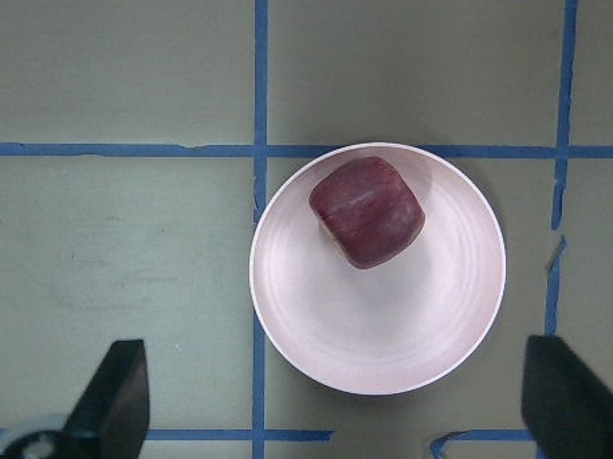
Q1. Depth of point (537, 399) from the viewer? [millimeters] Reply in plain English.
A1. Close to 141 millimetres.

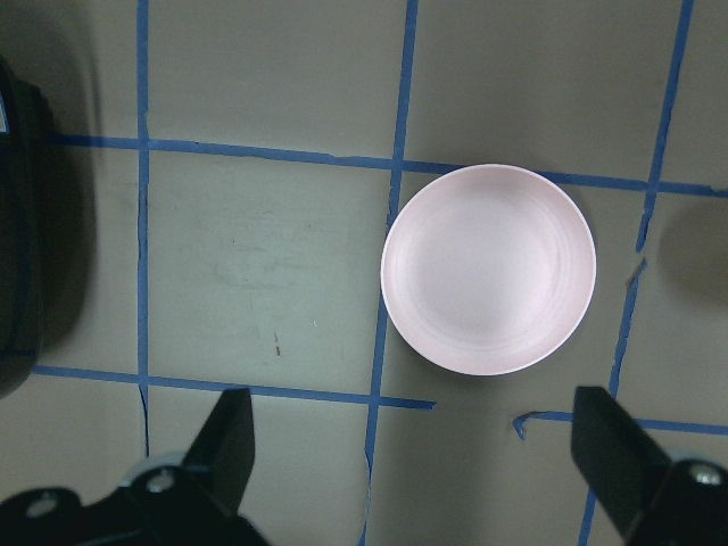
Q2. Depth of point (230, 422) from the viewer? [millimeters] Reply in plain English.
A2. Close to 123 millimetres.

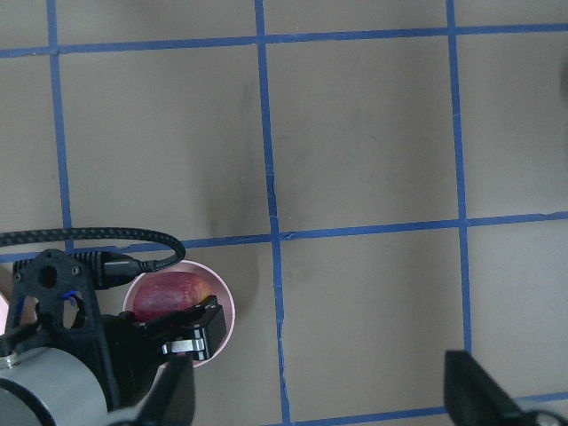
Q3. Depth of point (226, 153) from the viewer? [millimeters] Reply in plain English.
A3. Close to 491 millimetres.

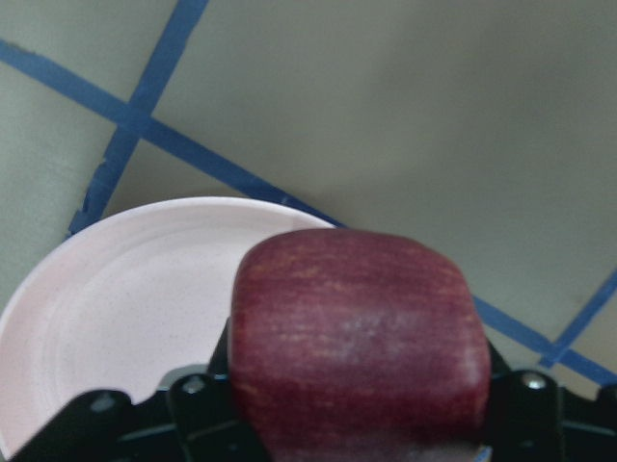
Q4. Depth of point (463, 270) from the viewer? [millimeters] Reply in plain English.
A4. Close to 223 millimetres.

